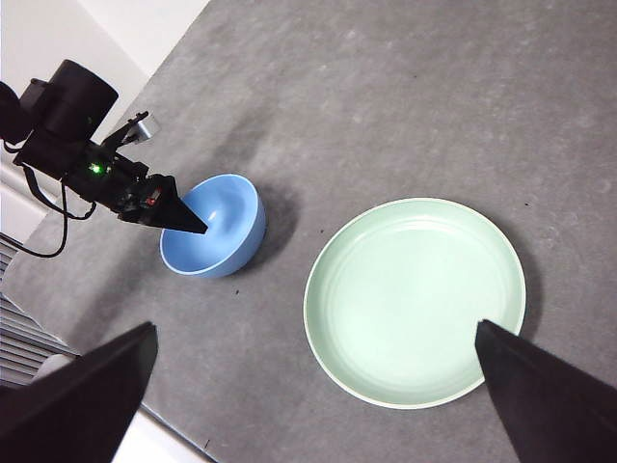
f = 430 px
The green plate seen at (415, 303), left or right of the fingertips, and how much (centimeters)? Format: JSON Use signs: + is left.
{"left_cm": -9.1}

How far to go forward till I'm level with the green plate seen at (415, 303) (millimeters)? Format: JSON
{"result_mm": 248}

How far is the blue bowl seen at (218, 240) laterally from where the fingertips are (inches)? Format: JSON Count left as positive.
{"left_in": 4.9}

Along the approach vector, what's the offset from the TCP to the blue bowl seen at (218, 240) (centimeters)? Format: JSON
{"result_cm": 40.6}

